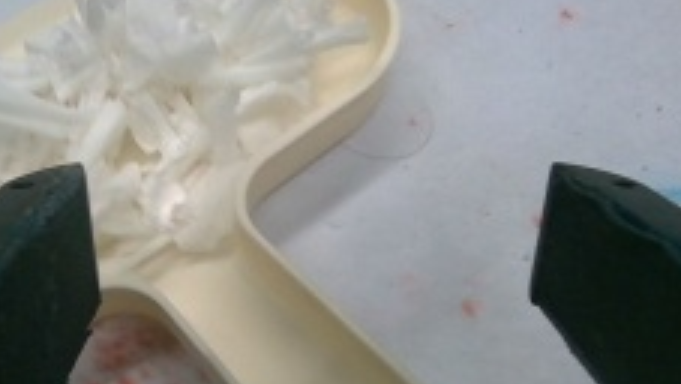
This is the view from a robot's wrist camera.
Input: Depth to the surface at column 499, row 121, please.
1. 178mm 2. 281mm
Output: 1
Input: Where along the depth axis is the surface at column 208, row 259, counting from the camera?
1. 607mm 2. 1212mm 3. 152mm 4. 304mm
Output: 3
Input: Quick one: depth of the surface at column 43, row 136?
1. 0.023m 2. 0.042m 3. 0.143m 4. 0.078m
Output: 3
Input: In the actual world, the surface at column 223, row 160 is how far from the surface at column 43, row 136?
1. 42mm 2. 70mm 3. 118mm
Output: 1
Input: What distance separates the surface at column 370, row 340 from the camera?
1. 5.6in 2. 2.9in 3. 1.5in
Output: 1
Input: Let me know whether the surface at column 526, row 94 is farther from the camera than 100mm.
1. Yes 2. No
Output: 1
